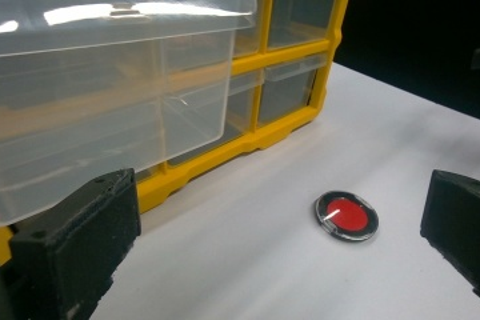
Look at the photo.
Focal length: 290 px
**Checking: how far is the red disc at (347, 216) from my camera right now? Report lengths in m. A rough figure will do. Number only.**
0.29

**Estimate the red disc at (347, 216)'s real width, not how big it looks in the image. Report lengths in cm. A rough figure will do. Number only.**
4

